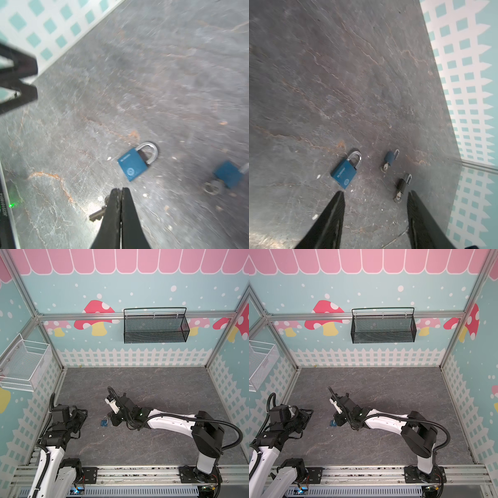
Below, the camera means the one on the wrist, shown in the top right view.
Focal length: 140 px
Sideways, where's the smaller blue padlock near column 389, row 160 compared to the fingertips in inches?
Answer:
right by 1.5 in
Are my finger tips less than 20 in off from the black padlock near column 402, row 185?
Answer:
yes
how far ahead along the gripper direction is the smaller blue padlock near column 389, row 160
[inches]
Answer:
7.8 in
